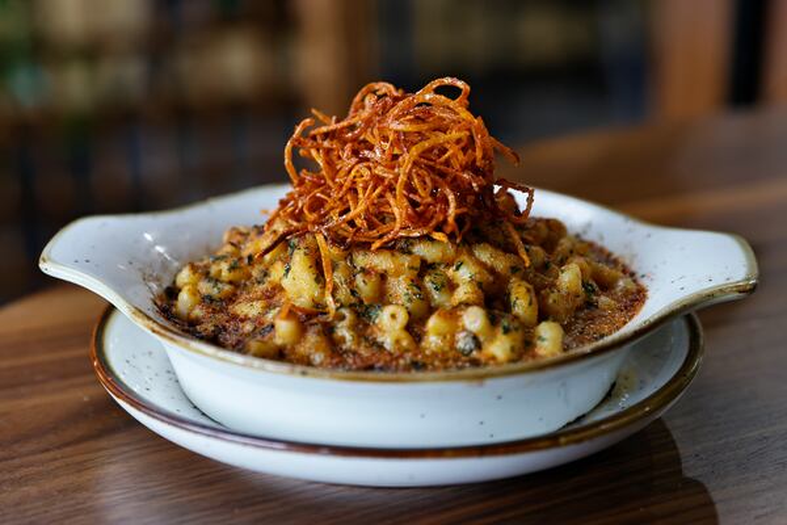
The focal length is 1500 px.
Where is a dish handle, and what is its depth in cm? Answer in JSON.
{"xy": [698, 268], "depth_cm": 50.7}
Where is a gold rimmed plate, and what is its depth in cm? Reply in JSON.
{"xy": [392, 465], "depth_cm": 43.6}
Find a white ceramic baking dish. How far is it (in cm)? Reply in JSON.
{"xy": [392, 395], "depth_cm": 43.4}
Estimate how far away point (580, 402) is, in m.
0.470
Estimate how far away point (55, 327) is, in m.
0.590
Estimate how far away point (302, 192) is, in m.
0.525
